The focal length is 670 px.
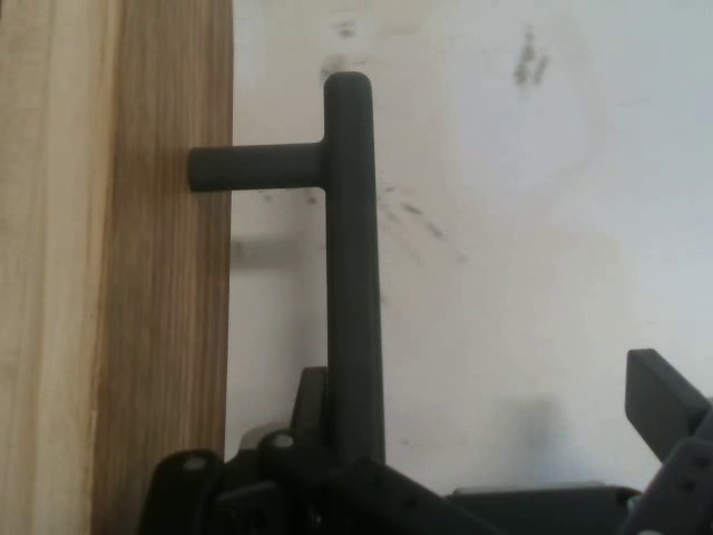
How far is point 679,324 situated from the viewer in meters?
0.247

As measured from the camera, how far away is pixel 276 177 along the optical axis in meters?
0.189

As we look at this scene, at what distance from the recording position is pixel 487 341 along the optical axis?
0.249m

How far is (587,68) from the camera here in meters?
0.279

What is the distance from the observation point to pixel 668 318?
9.76 inches

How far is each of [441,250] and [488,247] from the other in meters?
0.018

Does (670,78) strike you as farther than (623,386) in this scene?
Yes

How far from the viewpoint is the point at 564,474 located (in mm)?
235

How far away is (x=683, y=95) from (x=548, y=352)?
12.0cm

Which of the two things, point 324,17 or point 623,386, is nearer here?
point 623,386

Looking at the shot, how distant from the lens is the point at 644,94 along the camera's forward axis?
27.4 cm

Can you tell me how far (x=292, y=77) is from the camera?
0.284m

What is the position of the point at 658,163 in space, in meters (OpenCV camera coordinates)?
(0.118, -0.040, 0.265)

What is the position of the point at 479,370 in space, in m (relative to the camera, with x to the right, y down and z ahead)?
(0.045, 0.038, 0.246)

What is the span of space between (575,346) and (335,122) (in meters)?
0.125

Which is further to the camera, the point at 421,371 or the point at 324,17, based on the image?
the point at 324,17

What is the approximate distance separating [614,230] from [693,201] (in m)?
0.033

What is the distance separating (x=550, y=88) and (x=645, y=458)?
0.147m

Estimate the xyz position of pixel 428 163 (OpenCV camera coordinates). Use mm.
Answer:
(29, -42, 270)

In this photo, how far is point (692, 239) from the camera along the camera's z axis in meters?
0.256
